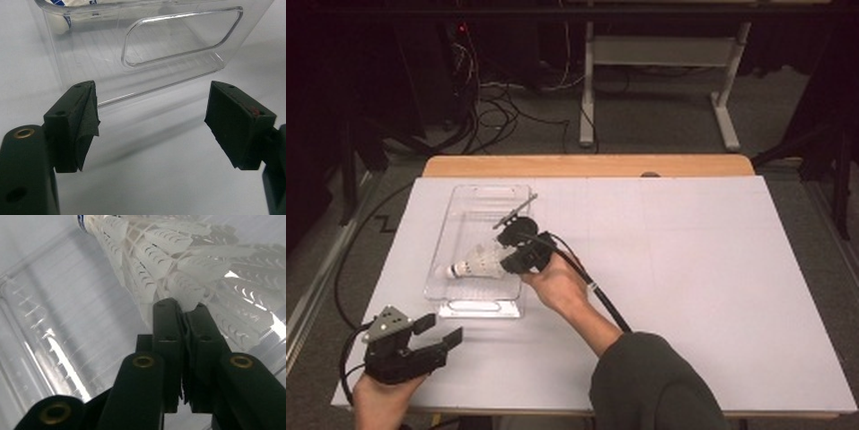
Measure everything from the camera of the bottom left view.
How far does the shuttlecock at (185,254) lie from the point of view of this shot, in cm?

11.7 cm

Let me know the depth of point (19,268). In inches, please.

7.7 in

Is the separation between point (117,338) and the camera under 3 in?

no

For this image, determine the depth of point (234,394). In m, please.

0.062 m

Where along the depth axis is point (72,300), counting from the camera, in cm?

17.9 cm

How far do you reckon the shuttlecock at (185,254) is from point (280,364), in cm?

8.4 cm

